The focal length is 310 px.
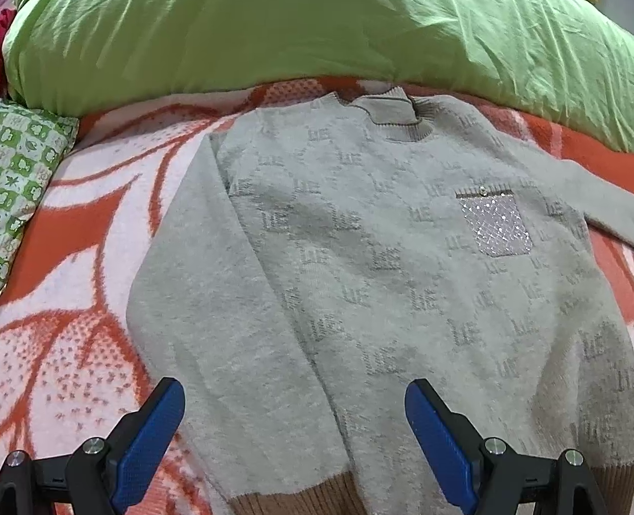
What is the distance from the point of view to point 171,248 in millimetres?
309

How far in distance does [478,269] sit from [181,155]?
421mm

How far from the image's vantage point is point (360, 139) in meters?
0.40

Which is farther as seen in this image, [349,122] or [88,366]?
[349,122]

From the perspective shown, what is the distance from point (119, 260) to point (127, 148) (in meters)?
0.24

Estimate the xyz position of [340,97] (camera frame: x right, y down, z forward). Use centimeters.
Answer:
(4.1, -25.7, 44.5)

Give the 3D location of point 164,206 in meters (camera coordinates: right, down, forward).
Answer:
(-0.194, -0.071, 0.359)

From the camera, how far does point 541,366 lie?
224 mm

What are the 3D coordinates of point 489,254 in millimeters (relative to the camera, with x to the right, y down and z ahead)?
(200, -8, 317)

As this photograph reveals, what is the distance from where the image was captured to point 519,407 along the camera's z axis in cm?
20.5

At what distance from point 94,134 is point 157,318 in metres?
0.47

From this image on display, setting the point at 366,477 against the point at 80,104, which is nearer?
the point at 366,477

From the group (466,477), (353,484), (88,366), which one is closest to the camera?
(466,477)

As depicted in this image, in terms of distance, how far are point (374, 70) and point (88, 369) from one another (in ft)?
1.82

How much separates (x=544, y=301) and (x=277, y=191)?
31.6cm

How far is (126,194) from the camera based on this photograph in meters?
0.38

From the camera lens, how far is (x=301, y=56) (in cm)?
40.3

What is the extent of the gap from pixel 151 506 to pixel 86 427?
0.348 ft

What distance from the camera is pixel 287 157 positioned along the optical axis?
0.37 m

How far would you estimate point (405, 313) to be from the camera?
0.899 ft

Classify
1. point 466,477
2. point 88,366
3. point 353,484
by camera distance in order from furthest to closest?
point 88,366, point 353,484, point 466,477

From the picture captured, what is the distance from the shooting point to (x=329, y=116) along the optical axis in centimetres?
41.4

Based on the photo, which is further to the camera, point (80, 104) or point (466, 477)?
point (80, 104)
